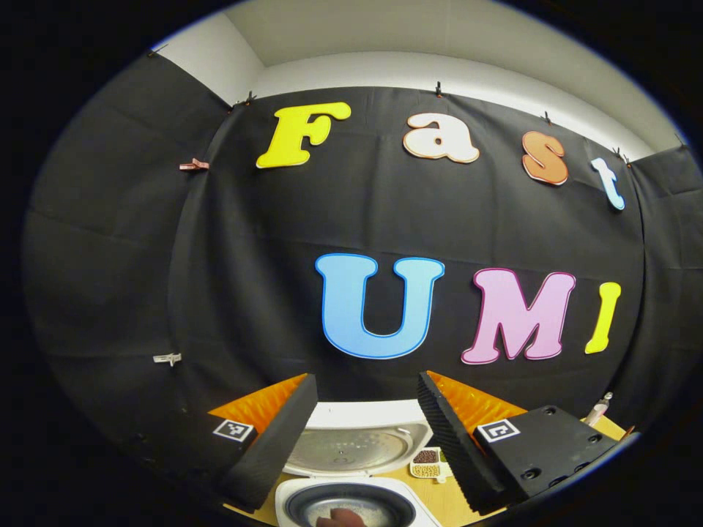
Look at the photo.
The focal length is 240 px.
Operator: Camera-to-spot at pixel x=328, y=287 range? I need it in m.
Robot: 0.573 meters
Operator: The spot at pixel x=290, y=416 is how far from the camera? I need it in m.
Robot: 0.090 meters
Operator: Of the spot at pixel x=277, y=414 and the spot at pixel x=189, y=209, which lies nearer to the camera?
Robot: The spot at pixel x=277, y=414
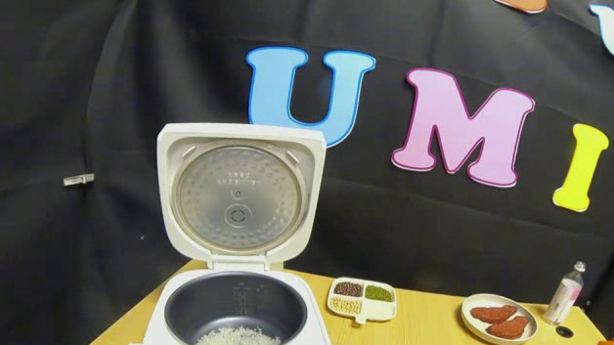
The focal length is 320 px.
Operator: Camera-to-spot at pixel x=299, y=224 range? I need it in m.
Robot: 0.486 meters
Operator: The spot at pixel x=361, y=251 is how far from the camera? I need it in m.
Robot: 0.797 meters
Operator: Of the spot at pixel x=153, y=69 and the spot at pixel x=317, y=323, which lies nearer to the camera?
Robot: The spot at pixel x=317, y=323
